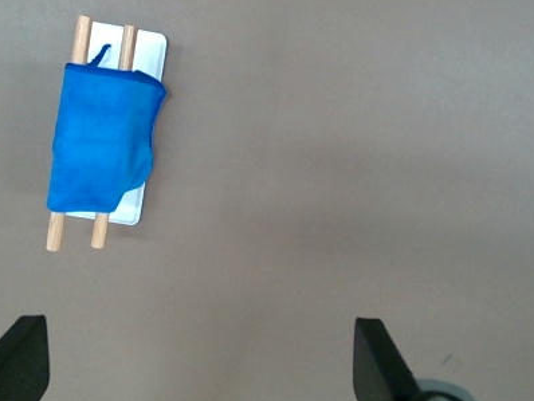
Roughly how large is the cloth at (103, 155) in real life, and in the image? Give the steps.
True size ≈ 14.8 cm
Endpoints: (94, 211), (117, 70)
Size in pixels = √((117 - 94)² + (211 - 70)²) = 143 px
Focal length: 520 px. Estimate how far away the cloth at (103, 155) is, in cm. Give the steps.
Depth = focal length × true size / size in pixels = 520 × 14.8 / 143 = 53.8 cm
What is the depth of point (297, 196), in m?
0.68
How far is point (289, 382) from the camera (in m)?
0.71
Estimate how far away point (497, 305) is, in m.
0.71
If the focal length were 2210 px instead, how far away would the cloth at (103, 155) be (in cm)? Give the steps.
Depth = focal length × true size / size in pixels = 2210 × 14.8 / 143 = 228.7 cm
